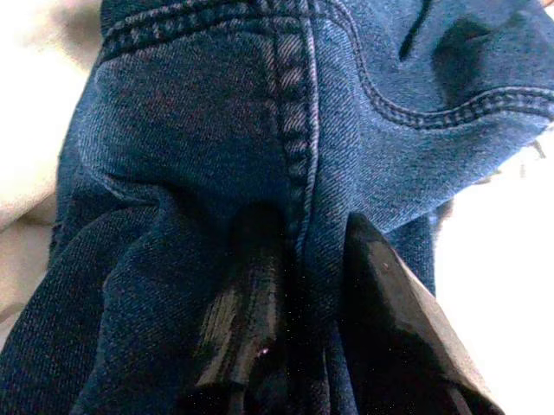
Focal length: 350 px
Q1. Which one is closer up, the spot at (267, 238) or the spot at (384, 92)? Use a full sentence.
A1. In the comparison between the spot at (267, 238) and the spot at (384, 92), the closer to the camera is the spot at (267, 238).

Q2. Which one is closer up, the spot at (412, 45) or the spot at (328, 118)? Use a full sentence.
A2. In the comparison between the spot at (412, 45) and the spot at (328, 118), the closer to the camera is the spot at (328, 118).

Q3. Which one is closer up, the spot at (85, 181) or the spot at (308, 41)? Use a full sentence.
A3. In the comparison between the spot at (85, 181) and the spot at (308, 41), the closer to the camera is the spot at (308, 41).

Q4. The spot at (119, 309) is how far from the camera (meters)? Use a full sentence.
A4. The camera sees the spot at (119, 309) at a depth of 0.077 metres.

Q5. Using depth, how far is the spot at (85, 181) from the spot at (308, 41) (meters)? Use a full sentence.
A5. The spot at (85, 181) and the spot at (308, 41) are 0.075 metres apart.

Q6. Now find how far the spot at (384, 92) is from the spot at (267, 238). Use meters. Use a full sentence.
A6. The estimated distance from the spot at (384, 92) to the spot at (267, 238) is 0.062 metres.

